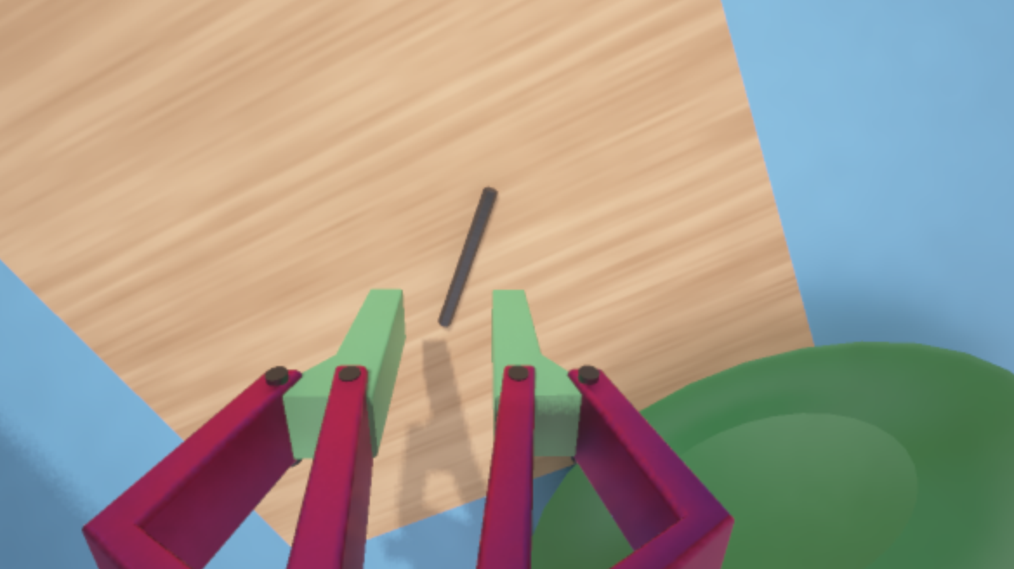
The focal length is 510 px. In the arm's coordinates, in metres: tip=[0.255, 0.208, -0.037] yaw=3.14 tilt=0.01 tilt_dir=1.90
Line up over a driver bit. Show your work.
Driver bit: pixel (467, 255)
Where the gripper would land: (455, 250)
Offset right in the picture ≈ 0.004 m
Offset up in the picture ≈ 0.000 m
Picture right, in the arm's axes = (cos(yaw), sin(yaw)) = (cos(3.14), sin(3.14)) = (-1.000, 0.002)
Picture up, in the arm's axes = (-sin(yaw), cos(yaw)) = (-0.002, -1.000)
Move = offset right × picture right + offset up × picture up = 0.004 × (-1.000, 0.002) + 0.000 × (-0.002, -1.000) = (-0.004, 0.000) m
New position = tip + move = (0.255, 0.208) + (-0.004, 0.000) = (0.251, 0.208) m
Distance to move = √((-0.004)² + 0.000²) = 0.004 m
Lined up before moving (within 0.02 m)? 0.004 < 0.02, so yes
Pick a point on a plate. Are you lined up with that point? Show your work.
Plate: pixel (846, 491)
Where the gripper would land: (455, 250)
Offset right in the picture ≈ 0.181 m
Offset up in the picture ≈ -0.125 m
Picture right, in the arm's axes = (cos(yaw), sin(yaw)) = (cos(3.14), sin(3.14)) = (-1.000, 0.002)
Picture up, in the arm's axes = (-sin(yaw), cos(yaw)) = (-0.002, -1.000)
Move = offset right × picture right + offset up × picture up = 0.181 × (-1.000, 0.002) + (-0.125) × (-0.002, -1.000) = (-0.181, 0.125) m
New position = tip + move = (0.255, 0.208) + (-0.181, 0.125) = (0.074, 0.333) m
Distance to move = √((-0.181)² + 0.125²) = 0.220 m
Lined up (within 0.02 m)? 0.220 ≥ 0.02, so no
